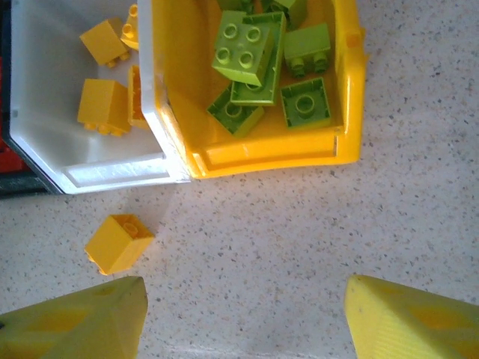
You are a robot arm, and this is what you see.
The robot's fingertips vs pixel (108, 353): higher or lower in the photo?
higher
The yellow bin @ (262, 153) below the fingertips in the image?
no
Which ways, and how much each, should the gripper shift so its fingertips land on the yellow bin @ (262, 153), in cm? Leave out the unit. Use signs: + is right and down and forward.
(+1.3, -0.1, +12.1)
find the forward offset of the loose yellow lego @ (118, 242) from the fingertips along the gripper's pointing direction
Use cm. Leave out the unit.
12.0
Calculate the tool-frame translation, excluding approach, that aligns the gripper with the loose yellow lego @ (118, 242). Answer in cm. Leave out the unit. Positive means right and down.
(-10.0, +7.4)
